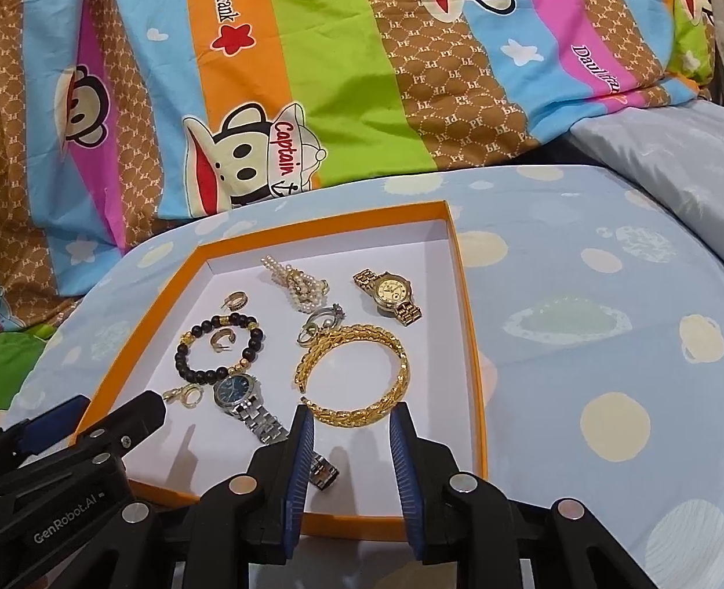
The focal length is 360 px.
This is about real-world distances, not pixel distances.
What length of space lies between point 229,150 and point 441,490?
498mm

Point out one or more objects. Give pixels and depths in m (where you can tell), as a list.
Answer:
- woven gold open cuff bangle (355, 374)
- small gold watch (388, 289): 0.207 m

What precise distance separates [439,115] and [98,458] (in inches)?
18.60

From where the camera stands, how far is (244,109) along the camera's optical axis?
456 millimetres

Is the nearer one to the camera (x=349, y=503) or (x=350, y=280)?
(x=349, y=503)

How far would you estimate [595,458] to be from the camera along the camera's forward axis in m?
0.111

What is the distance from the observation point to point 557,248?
223mm

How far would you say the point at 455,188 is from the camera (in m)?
0.331

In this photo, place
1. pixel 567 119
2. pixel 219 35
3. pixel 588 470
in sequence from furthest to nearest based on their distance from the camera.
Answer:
pixel 219 35
pixel 567 119
pixel 588 470

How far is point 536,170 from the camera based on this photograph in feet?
1.112

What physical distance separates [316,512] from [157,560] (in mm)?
83

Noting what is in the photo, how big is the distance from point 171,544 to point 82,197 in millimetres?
684

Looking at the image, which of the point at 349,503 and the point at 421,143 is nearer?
the point at 349,503

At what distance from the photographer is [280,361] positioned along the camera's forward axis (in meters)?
0.196

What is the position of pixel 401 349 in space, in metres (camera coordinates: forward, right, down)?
(0.176, 0.020, 0.027)

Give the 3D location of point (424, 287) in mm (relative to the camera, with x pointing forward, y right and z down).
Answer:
(219, 38, -5)

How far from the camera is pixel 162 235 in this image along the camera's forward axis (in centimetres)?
44.3

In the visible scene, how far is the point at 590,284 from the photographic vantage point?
18.8 centimetres
